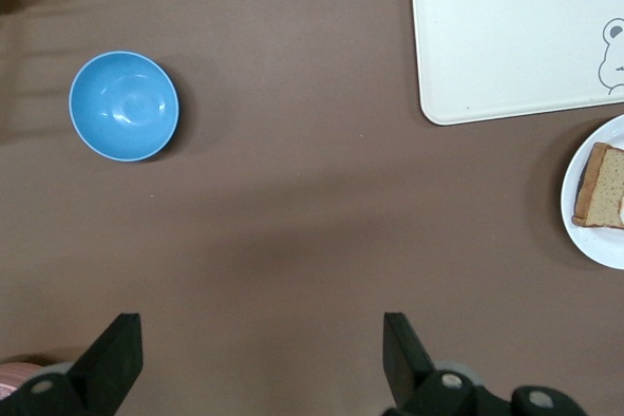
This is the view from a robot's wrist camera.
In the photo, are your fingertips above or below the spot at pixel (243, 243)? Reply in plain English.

In the photo, the fingertips are below the spot at pixel (243, 243).

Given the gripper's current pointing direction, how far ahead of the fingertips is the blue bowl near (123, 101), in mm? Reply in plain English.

The along-axis distance from the fingertips to the blue bowl near (123, 101) works out to 382 millimetres.

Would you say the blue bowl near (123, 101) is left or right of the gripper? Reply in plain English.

From the hand's current position, the blue bowl near (123, 101) is to the left.

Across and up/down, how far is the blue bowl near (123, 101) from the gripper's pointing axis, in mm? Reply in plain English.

Aligning the claw with the blue bowl near (123, 101) in the gripper frame takes 209 millimetres to the left and 115 millimetres up.

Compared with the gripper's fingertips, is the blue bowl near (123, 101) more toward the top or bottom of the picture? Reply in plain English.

The blue bowl near (123, 101) is closer to the top edge than the gripper's fingertips.

